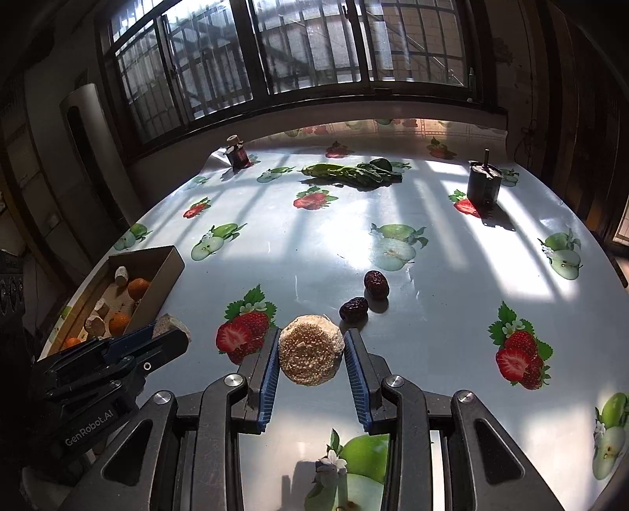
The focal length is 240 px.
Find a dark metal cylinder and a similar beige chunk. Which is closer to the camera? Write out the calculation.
Dark metal cylinder: at (483, 182), depth ≈ 28.5 cm
Similar beige chunk: at (311, 349), depth ≈ 10.1 cm
Depths: 10.1 < 28.5
Closer: similar beige chunk
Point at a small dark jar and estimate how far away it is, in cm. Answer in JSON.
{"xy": [238, 153], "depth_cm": 61.7}
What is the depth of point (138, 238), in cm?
43.8
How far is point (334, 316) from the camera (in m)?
0.22
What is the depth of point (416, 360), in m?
0.17
